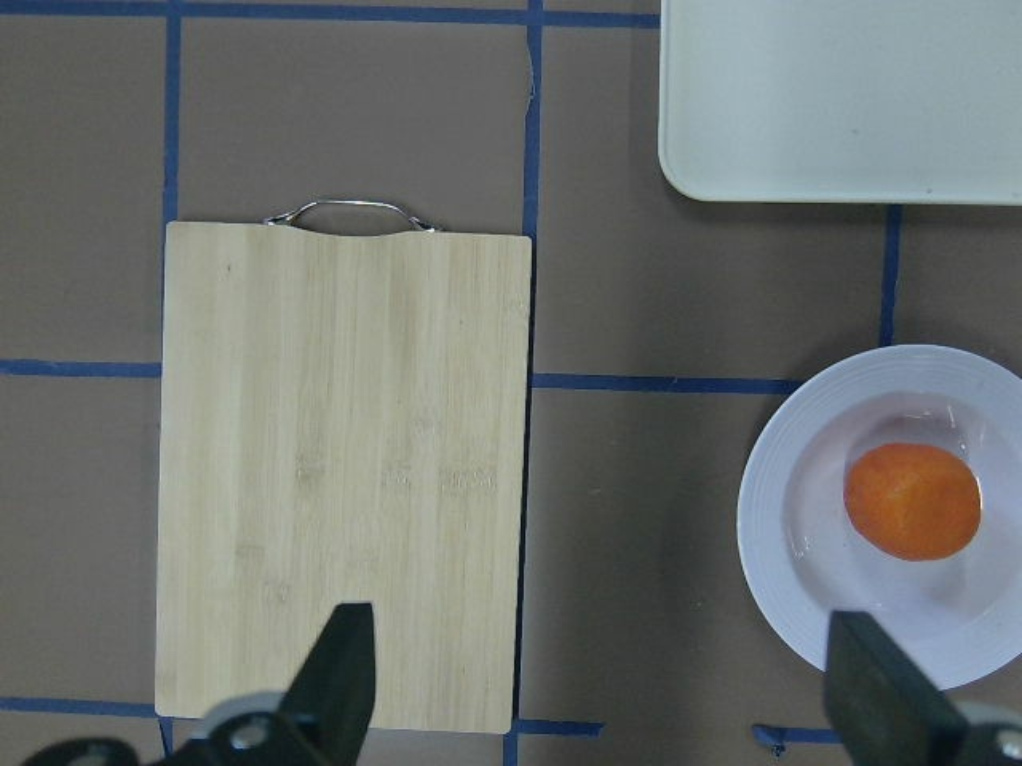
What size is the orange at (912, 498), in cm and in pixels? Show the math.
Physical size ≈ 6.9 cm
Edges: (912, 444), (912, 559)
Size in pixels = 559 − 444 = 115 px
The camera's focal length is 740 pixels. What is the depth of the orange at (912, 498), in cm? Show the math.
Distance = focal length × physical size / size in pixels = 740 × 6.9 / 115 = 44.4 cm
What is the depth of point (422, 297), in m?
0.493
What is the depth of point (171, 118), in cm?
50.2
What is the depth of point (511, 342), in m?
0.493
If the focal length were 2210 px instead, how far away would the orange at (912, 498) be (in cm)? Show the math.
Distance = focal length × physical size / size in pixels = 2210 × 6.9 / 115 = 132.6 cm
